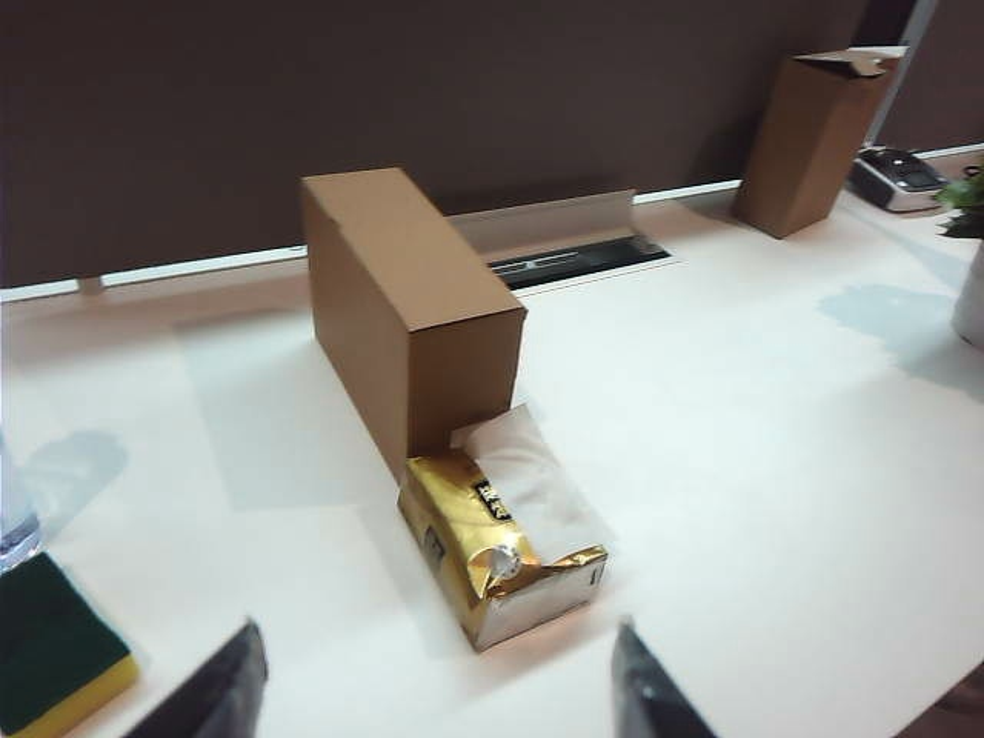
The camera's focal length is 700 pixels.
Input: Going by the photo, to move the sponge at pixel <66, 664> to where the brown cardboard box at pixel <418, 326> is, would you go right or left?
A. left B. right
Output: B.
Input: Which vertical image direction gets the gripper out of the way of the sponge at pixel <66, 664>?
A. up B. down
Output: A.
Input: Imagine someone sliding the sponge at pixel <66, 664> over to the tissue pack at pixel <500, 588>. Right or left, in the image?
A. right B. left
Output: A.
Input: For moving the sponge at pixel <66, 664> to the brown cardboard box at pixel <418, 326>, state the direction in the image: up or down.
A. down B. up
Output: B.
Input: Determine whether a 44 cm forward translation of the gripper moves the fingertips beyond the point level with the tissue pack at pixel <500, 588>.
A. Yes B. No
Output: A.
